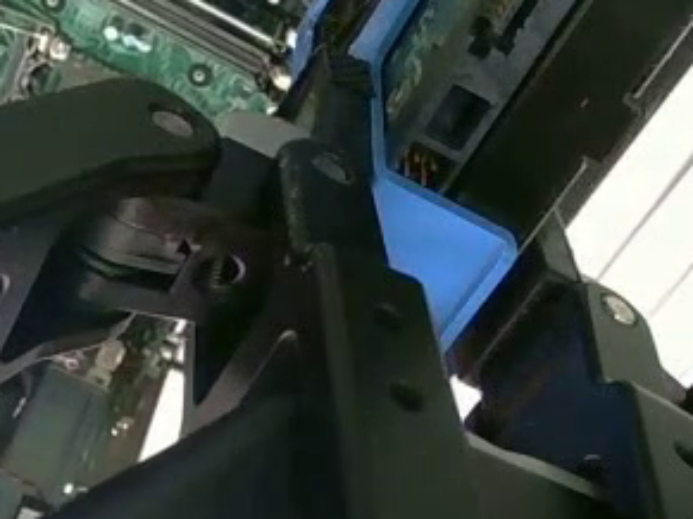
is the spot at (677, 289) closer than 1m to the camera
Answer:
Yes.
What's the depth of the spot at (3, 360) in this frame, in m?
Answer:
Approximately 0.103m.
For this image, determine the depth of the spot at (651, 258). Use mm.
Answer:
The camera is 510mm from the spot at (651, 258).
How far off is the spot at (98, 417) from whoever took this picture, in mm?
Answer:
Estimated at 481mm.
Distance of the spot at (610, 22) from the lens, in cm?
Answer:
I'd say 12.1cm.
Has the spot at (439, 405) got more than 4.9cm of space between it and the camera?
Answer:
Yes.
